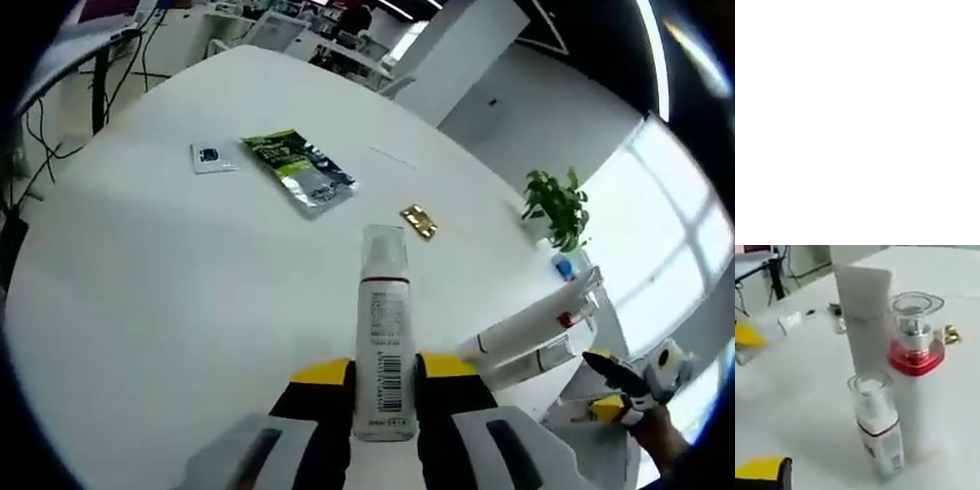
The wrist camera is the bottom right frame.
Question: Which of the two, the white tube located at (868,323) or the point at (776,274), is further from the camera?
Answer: the point at (776,274)

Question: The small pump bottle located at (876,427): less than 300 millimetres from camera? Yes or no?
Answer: yes

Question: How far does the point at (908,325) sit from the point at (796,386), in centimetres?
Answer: approximately 26.3 centimetres

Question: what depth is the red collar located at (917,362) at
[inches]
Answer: approximately 6.9 inches

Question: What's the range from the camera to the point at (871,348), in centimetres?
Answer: approximately 21.1 centimetres

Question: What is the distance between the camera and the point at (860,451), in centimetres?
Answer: approximately 27.3 centimetres

